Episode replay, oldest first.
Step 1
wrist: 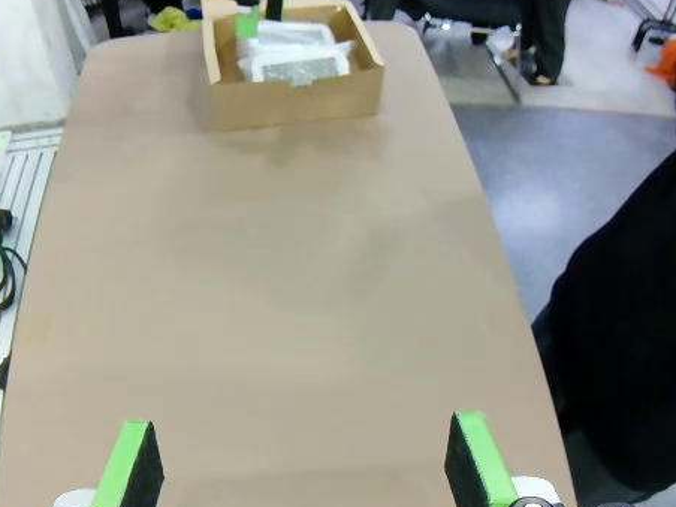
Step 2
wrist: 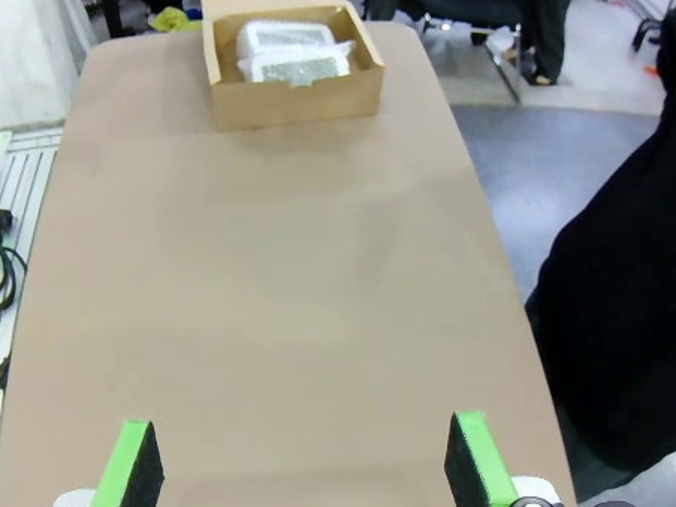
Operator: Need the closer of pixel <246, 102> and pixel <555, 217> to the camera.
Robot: Pixel <246, 102>.
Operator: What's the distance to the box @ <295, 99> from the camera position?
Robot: 739 mm.
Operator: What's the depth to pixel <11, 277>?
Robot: 729 mm.
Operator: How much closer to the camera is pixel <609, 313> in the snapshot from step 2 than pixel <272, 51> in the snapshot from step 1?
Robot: 170 mm.
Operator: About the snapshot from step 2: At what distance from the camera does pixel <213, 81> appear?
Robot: 689 mm.
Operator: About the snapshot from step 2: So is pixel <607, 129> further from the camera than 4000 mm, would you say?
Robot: Nope.
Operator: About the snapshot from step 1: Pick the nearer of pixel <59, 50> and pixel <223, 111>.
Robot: Pixel <223, 111>.
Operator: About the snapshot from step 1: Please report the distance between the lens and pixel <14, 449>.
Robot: 473 mm.
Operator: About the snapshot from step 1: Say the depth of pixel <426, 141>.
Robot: 772 mm.
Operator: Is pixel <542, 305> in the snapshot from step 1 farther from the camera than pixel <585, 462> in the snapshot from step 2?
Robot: Yep.
